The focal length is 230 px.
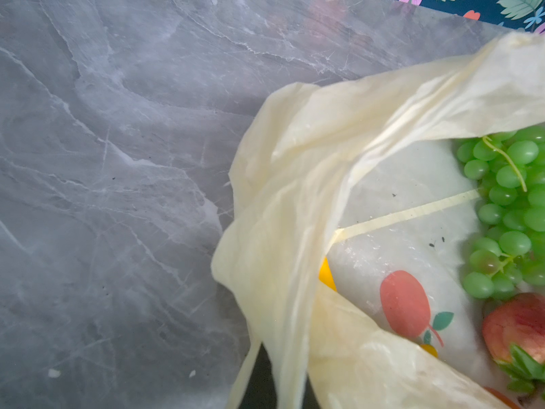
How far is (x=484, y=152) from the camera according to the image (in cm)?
19.7

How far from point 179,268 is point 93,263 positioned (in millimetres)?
50

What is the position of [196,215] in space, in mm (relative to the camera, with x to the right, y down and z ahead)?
(-54, 7, 165)

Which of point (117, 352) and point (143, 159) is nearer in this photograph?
point (117, 352)

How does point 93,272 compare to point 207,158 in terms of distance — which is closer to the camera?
point 93,272

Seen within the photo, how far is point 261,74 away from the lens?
0.740 feet

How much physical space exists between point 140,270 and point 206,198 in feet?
0.195

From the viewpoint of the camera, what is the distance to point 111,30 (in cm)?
21.0

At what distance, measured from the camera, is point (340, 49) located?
0.264 metres

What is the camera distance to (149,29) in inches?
8.65

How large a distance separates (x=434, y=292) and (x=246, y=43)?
27.5cm

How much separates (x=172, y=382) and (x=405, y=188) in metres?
0.219

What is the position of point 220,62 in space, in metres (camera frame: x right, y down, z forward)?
(-0.049, -0.126, 0.221)

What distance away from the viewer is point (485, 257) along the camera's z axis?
17.7 centimetres

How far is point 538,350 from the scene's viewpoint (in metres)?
0.138

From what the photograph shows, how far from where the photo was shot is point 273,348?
3.04 inches

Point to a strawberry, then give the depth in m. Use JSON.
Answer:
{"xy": [533, 332], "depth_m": 0.143}

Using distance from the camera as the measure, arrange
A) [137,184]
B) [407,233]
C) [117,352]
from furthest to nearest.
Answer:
[407,233] → [137,184] → [117,352]
